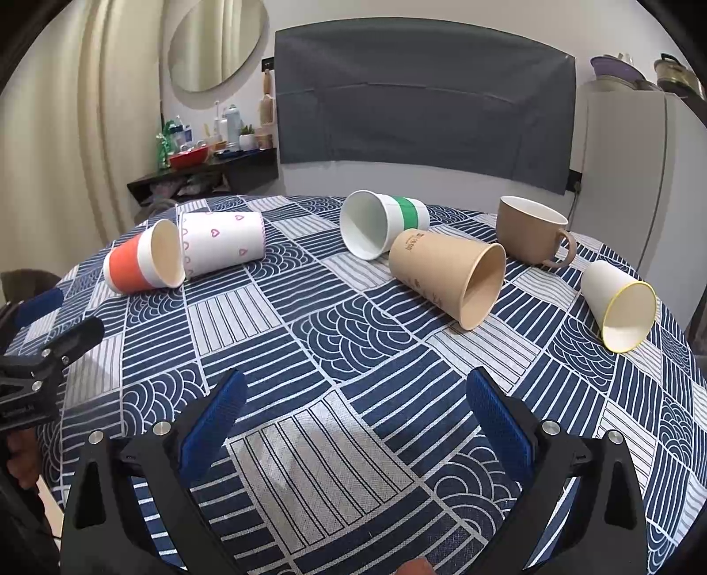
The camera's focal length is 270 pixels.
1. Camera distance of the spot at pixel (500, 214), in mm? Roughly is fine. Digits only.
302
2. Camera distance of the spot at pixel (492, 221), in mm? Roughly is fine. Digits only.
422
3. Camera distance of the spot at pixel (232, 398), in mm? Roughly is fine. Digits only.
96
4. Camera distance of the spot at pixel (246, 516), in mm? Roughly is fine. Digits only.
91
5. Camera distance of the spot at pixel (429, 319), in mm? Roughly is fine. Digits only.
215
